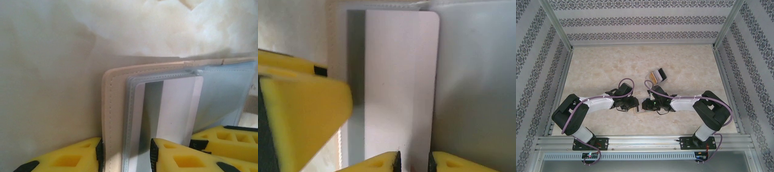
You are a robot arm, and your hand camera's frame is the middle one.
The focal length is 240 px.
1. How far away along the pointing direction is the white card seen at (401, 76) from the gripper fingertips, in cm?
1.9 centimetres
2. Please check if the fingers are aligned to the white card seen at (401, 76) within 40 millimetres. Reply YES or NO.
YES
